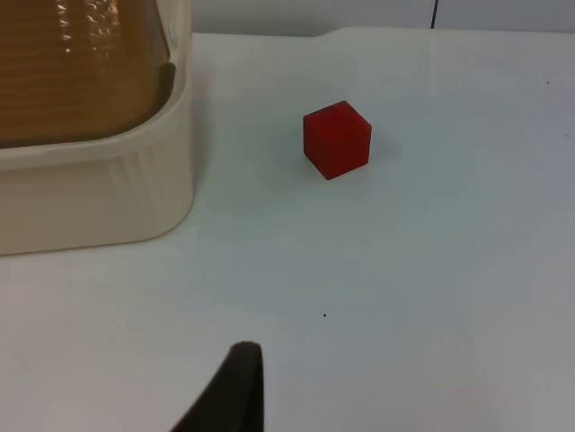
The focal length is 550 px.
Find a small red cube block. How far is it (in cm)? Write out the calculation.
Location: (337, 139)
Edge pixels: (324, 107), (350, 171)
Apparent size = √((350 - 324)² + (171 - 107)²) = 69 px
Actual size ≈ 6.9 cm
Distance from the camera = focal length × actual size / apparent size = 550 × 6.9 / 69 = 55.0 cm
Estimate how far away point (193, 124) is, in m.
0.619
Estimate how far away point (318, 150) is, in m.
0.542
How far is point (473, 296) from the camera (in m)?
0.454
